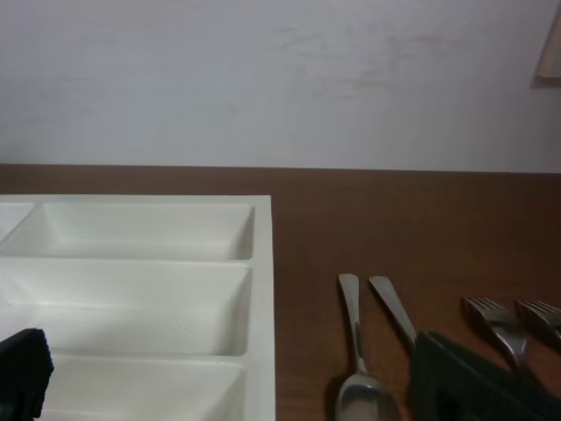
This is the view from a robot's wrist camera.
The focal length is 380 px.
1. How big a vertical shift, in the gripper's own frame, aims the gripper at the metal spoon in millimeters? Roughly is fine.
down by 157
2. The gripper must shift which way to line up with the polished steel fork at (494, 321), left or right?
right
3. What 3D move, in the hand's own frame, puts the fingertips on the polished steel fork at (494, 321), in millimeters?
right by 219, down by 139, forward by 171
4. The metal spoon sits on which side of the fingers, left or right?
right
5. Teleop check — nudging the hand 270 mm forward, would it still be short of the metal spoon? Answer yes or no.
No.
